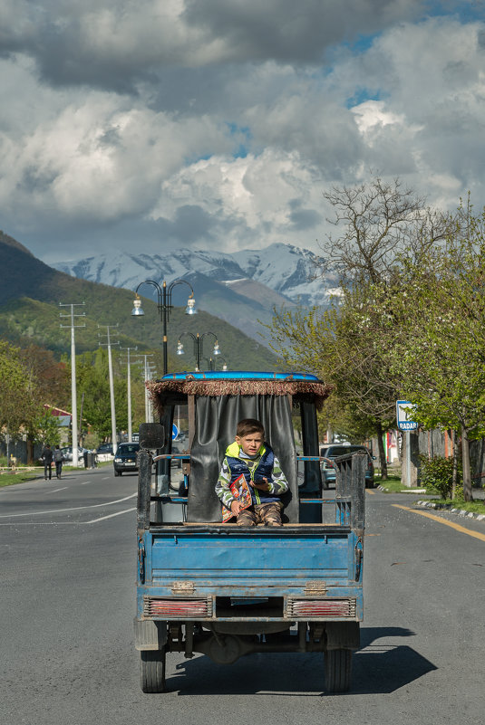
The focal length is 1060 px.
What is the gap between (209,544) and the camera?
6488 mm

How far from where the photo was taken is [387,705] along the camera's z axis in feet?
21.7

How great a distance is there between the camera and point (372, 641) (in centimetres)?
891

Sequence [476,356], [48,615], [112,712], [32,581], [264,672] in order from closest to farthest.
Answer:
[112,712] → [264,672] → [48,615] → [32,581] → [476,356]

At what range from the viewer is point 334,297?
42.2 meters

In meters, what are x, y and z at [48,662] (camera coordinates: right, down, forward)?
(-1.49, 2.31, 8.13)

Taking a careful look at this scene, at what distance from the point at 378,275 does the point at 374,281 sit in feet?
0.85

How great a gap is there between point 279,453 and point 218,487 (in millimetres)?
989

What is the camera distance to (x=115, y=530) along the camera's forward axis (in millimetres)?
20250

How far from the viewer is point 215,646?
696cm

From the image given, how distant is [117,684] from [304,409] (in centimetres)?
284

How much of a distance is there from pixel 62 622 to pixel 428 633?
11.2ft

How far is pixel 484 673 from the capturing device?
7492 mm

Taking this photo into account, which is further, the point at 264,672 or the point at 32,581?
the point at 32,581

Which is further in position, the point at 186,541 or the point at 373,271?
the point at 373,271

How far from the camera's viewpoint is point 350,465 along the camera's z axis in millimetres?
7551

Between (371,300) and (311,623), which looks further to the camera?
(371,300)

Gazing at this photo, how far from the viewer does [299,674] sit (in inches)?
302

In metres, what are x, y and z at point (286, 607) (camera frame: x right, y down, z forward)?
(0.26, 1.49, 6.40)

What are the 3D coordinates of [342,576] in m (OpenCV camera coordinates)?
(0.61, 1.31, 6.48)

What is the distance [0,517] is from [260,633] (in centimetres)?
1955

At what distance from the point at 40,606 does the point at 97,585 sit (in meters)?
1.63

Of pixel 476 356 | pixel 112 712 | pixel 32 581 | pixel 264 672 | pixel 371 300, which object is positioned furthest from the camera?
pixel 371 300
